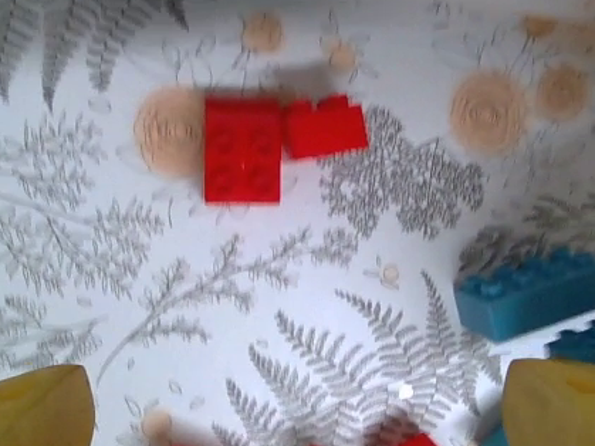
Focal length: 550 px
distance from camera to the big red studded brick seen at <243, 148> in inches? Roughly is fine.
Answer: It's roughly 9 inches from the lens.
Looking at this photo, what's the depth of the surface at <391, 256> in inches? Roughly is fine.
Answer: Estimated at 10 inches.
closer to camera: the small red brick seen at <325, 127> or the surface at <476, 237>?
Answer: The small red brick seen at <325, 127> is in front.
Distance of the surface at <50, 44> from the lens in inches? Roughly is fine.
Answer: 9 inches from the camera.
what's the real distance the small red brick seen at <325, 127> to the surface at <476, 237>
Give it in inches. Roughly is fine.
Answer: Best guess: 4 inches.
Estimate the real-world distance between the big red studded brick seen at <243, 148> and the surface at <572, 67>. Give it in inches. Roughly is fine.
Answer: Just about 7 inches.
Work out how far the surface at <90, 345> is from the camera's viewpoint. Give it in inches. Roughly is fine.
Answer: Its depth is about 9 inches.
